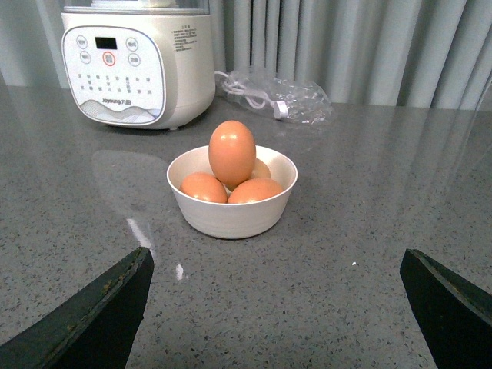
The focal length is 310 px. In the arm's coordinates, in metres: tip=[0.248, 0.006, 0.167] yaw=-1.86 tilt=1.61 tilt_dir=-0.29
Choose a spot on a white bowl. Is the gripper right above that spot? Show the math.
White bowl: pixel (223, 221)
Where the gripper would land: below the image
Offset right in the image ≈ -0.029 m
Offset up in the image ≈ 0.129 m
Image right, in the arm's axes = (cos(yaw), sin(yaw)) = (cos(-1.86), sin(-1.86)) = (-0.285, -0.958)
Image up, in the arm's axes = (-sin(yaw), cos(yaw)) = (0.958, -0.285)
Move = offset right × image right + offset up × image up = -0.029 × (-0.285, -0.958) + 0.129 × (0.958, -0.285) = (0.132, -0.009) m
Target = tip + move = (0.248, 0.006) + (0.132, -0.009) = (0.380, -0.003) m
Length of the move = √(0.132² + (-0.009)²) = 0.132 m
Lined up (within 0.02 m)? 0.132 ≥ 0.02, so no
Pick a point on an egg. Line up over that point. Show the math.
Egg: pixel (198, 184)
Where the gripper would land: below the image
Offset right in the image ≈ -0.052 m
Offset up in the image ≈ 0.162 m
Image right, in the arm's axes = (cos(yaw), sin(yaw)) = (cos(-1.86), sin(-1.86)) = (-0.285, -0.958)
Image up, in the arm's axes = (-sin(yaw), cos(yaw)) = (0.958, -0.285)
Move = offset right × image right + offset up × image up = -0.052 × (-0.285, -0.958) + 0.162 × (0.958, -0.285) = (0.170, 0.004) m
Target = tip + move = (0.248, 0.006) + (0.170, 0.004) = (0.418, 0.010) m
Length of the move = √(0.170² + 0.004²) = 0.170 m
Lined up to begin with (within 0.02 m)? 0.170 ≥ 0.02, so no
